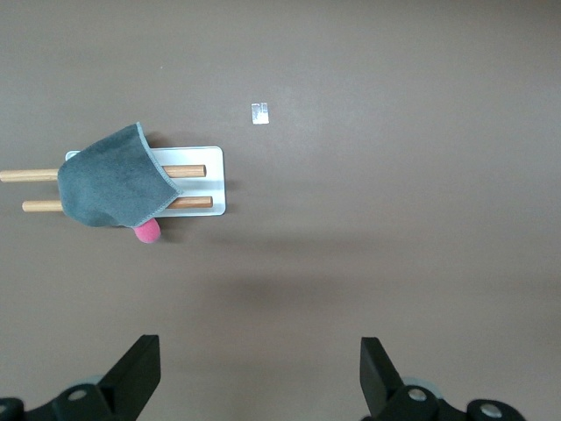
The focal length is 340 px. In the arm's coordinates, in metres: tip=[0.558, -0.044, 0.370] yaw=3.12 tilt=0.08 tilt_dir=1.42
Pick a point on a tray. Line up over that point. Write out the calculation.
Tray: pixel (215, 179)
Where the gripper would land: (279, 214)
Error right in the image: about -0.098 m
Error up in the image: about 0.058 m
Image right, in the arm's axes = (cos(yaw), sin(yaw)) = (cos(3.12), sin(3.12)) = (-1.000, 0.022)
Image up, in the arm's axes = (-sin(yaw), cos(yaw)) = (-0.022, -1.000)
Move = error right * image right + error up * image up = -0.098 * (-1.000, 0.022) + 0.058 * (-0.022, -1.000) = (0.097, -0.060) m
Goal = tip + move = (0.558, -0.044) + (0.097, -0.060) = (0.655, -0.104) m
Length of the move = sqrt(0.097^2 + (-0.060)^2) = 0.114 m
Lined up already (within 0.02 m)? 0.114 >= 0.02, so no
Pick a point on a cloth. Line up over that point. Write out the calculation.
Cloth: pixel (110, 179)
Where the gripper would land: (279, 214)
Error right in the image: about -0.194 m
Error up in the image: about 0.068 m
Image right, in the arm's axes = (cos(yaw), sin(yaw)) = (cos(3.12), sin(3.12)) = (-1.000, 0.022)
Image up, in the arm's axes = (-sin(yaw), cos(yaw)) = (-0.022, -1.000)
Move = error right * image right + error up * image up = -0.194 * (-1.000, 0.022) + 0.068 * (-0.022, -1.000) = (0.193, -0.072) m
Goal = tip + move = (0.558, -0.044) + (0.193, -0.072) = (0.751, -0.116) m
Length of the move = sqrt(0.193^2 + (-0.072)^2) = 0.206 m
Lined up already (within 0.02 m)? 0.206 >= 0.02, so no
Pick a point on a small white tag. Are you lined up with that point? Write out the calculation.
Small white tag: pixel (259, 113)
Where the gripper would land: (279, 214)
Error right in the image: about -0.026 m
Error up in the image: about 0.156 m
Image right, in the arm's axes = (cos(yaw), sin(yaw)) = (cos(3.12), sin(3.12)) = (-1.000, 0.022)
Image up, in the arm's axes = (-sin(yaw), cos(yaw)) = (-0.022, -1.000)
Move = error right * image right + error up * image up = -0.026 * (-1.000, 0.022) + 0.156 * (-0.022, -1.000) = (0.023, -0.157) m
Goal = tip + move = (0.558, -0.044) + (0.023, -0.157) = (0.581, -0.201) m
Length of the move = sqrt(0.023^2 + (-0.157)^2) = 0.159 m
Lined up (within 0.02 m)? 0.159 >= 0.02, so no
